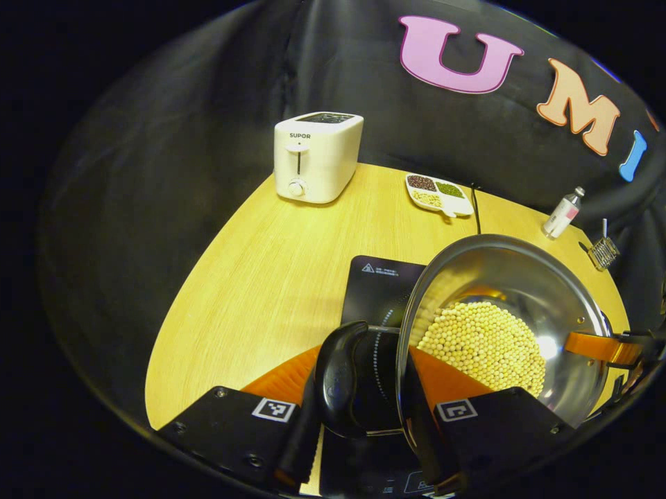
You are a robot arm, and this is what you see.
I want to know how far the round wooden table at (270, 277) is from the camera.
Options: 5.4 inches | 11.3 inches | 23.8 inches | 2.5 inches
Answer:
11.3 inches
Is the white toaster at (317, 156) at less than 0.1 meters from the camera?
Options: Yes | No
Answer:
No
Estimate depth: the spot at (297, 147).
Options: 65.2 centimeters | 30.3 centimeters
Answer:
30.3 centimeters
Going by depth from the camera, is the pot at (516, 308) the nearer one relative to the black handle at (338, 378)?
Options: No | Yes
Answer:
No
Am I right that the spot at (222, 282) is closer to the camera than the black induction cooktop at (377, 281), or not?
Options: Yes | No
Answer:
No
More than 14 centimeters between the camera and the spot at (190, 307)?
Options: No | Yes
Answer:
Yes
